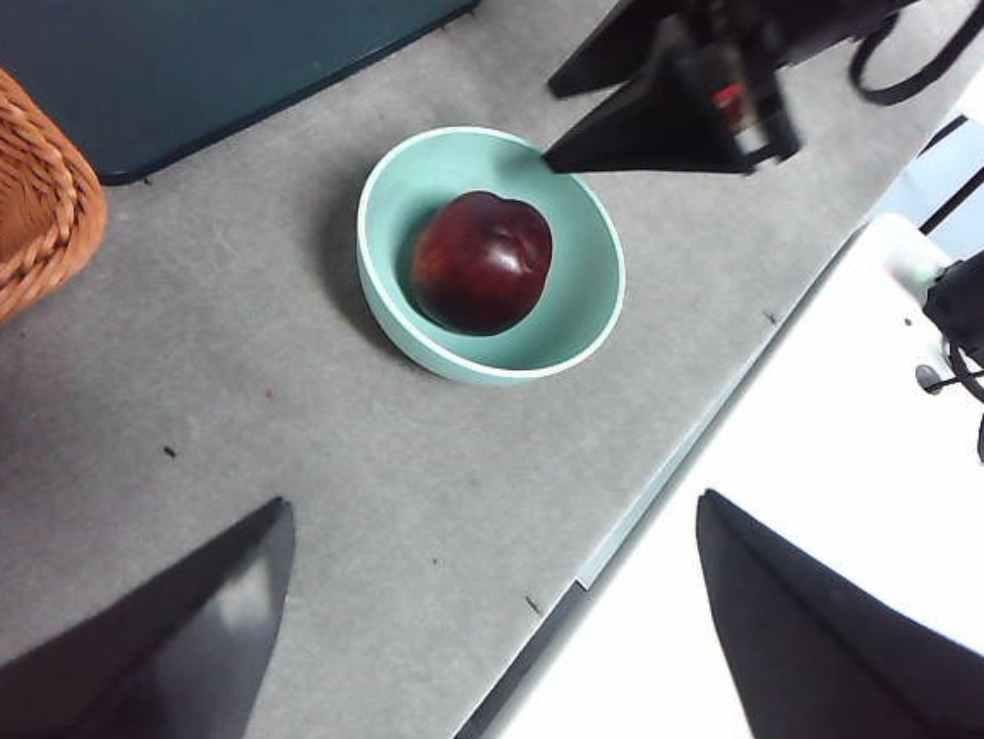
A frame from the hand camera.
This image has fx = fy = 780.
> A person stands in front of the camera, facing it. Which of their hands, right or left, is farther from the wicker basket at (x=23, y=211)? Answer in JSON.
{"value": "left"}
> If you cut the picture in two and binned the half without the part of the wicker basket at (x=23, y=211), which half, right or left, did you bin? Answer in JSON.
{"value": "right"}
